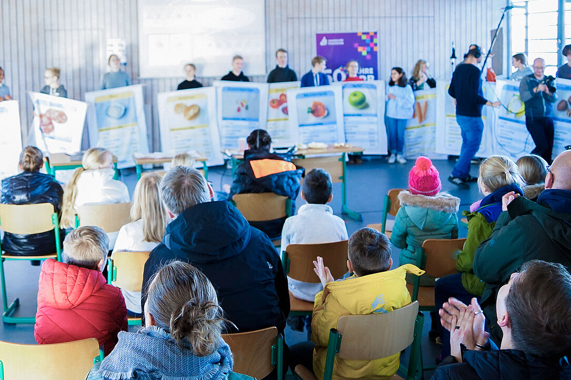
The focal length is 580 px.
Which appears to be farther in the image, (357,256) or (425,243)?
(425,243)

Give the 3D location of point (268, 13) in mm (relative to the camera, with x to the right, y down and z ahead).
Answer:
(-292, -2949, 9689)

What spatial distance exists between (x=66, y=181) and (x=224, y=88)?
2.72 m

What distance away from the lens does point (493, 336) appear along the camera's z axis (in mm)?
2370

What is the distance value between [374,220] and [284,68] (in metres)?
4.08

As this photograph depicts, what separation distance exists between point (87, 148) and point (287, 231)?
22.0 ft

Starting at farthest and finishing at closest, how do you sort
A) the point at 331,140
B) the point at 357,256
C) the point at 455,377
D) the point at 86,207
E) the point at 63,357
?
the point at 331,140, the point at 86,207, the point at 357,256, the point at 63,357, the point at 455,377

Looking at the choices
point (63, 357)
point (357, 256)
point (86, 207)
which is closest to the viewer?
point (63, 357)

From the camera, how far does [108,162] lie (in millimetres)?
4303

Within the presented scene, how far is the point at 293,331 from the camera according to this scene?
11.9ft

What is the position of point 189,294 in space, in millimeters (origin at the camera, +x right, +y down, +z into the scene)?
(-233, 253, 1402)

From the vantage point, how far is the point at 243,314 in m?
2.19

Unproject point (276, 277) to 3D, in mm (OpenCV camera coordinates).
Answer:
(-37, 361, 2386)

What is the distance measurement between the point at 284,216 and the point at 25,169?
6.44ft

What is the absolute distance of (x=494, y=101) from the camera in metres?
8.66

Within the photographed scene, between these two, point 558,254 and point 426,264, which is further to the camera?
point 426,264

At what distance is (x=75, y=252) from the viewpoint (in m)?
2.53

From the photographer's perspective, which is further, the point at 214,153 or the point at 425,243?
the point at 214,153

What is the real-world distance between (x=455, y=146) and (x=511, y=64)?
2116mm

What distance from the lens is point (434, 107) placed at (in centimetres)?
943

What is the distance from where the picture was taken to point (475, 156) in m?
9.09

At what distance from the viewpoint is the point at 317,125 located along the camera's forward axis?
29.5 feet

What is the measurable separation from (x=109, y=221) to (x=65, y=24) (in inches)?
253
